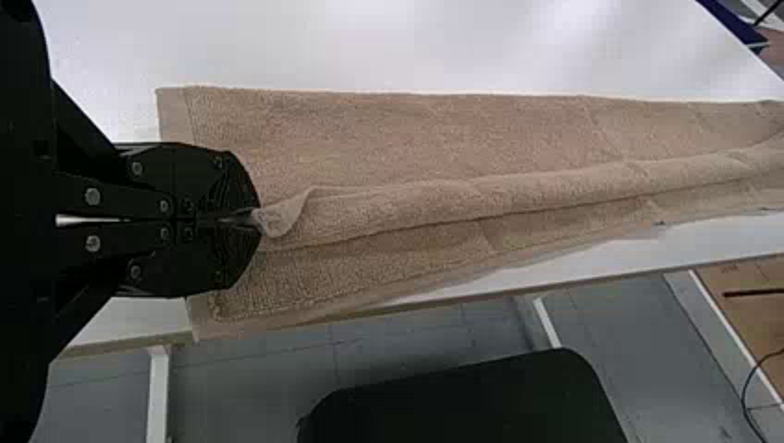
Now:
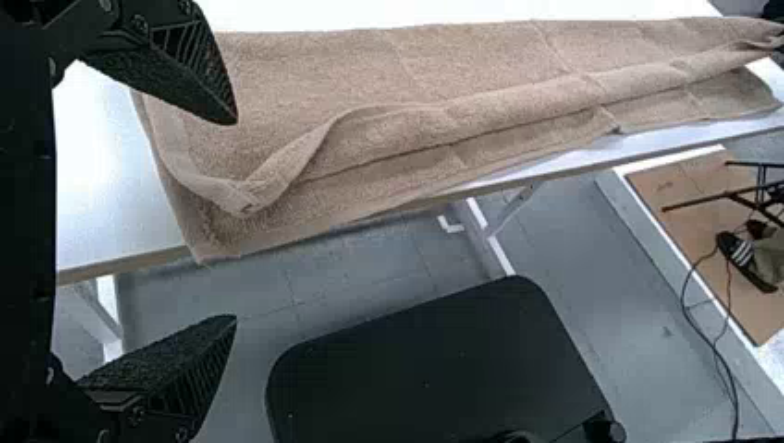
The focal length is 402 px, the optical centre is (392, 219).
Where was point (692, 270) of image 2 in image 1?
[756, 367]
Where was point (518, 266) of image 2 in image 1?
[563, 336]
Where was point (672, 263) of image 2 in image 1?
[733, 356]
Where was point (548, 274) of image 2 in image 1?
[593, 347]
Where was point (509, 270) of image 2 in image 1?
[553, 337]
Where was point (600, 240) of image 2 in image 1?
[651, 319]
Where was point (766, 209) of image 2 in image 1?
out of view
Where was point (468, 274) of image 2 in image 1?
[510, 335]
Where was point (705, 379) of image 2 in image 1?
out of view
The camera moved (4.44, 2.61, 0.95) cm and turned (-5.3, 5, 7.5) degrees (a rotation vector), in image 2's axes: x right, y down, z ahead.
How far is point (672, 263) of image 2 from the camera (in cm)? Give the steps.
Match in image 1: (733, 356)
Lens distortion: small
Corrected for the turn = (733, 356) rotated by (5.3, -5, -7.5) degrees = (682, 269)
Parallax in x = 682 - 672 = 10 px
Pixels from centre = 682 - 392 = 290 px
Depth = (focal length * move right - pixels from centre * move ahead) / parallax = (402 * 4.44 - 290 * 0.95) / 10 = (1784.88 - 275.5) / 10 = 1509.38 / 10 = 150.9 cm
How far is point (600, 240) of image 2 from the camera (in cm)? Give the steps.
Match in image 1: (651, 319)
Lens distortion: small
Corrected for the turn = (651, 319) rotated by (5.3, -5, -7.5) degrees = (608, 246)
Parallax in x = 608 - 600 = 8 px, too small to triangulate
Depth by eye: about 152.0 cm
